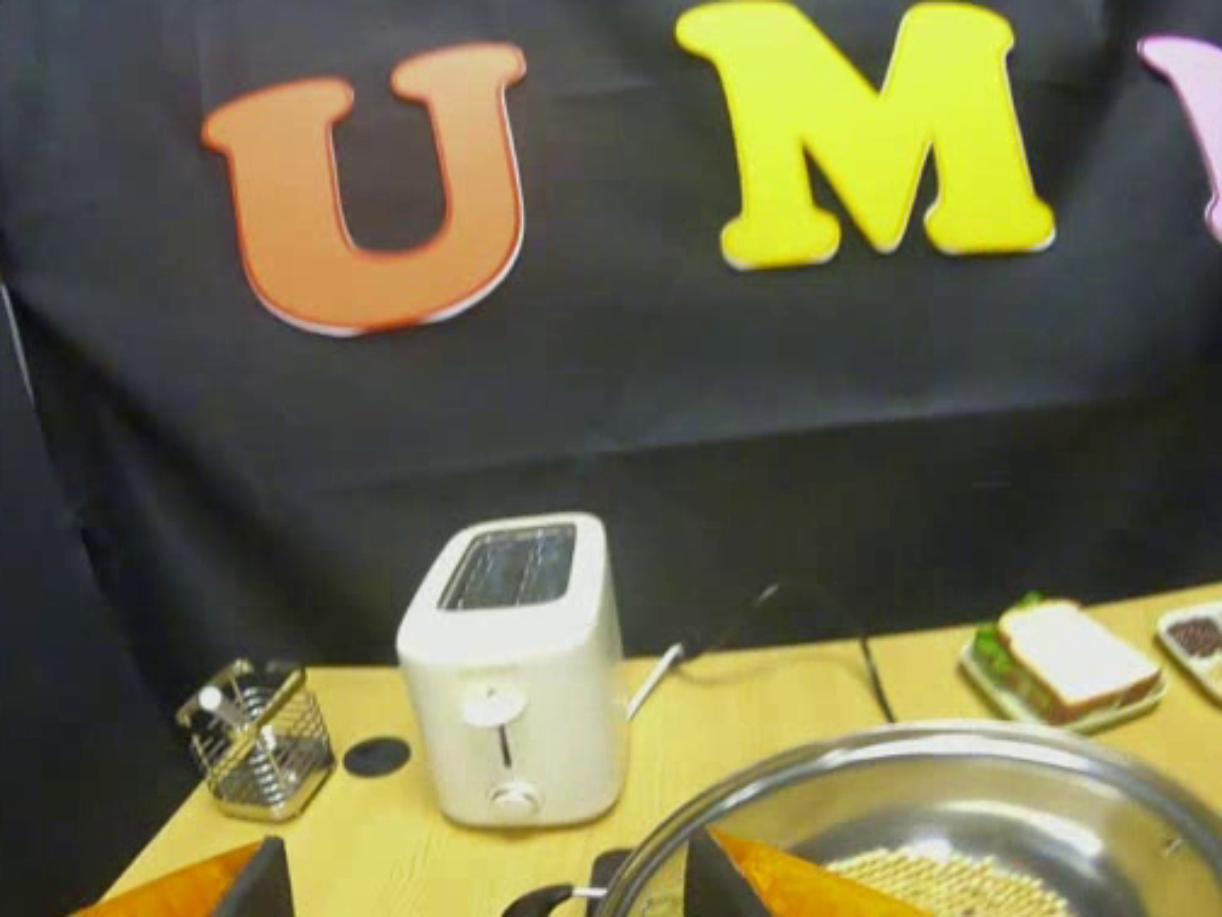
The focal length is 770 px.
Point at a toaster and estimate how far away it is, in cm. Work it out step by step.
Location: (512, 651)
Endpoints: (406, 686), (618, 662)
Size in the image = sqrt((618 - 406)**2 + (686 - 662)**2) = 213 px
Physical size ~ 12.0 cm
Depth = focal length * physical size / size in the image = 770 * 12.0 / 213 = 43.4 cm
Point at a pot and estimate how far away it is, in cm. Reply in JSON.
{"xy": [997, 792], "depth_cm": 31.4}
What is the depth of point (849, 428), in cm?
62.7
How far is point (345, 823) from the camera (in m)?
0.483
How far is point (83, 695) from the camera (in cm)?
68.8
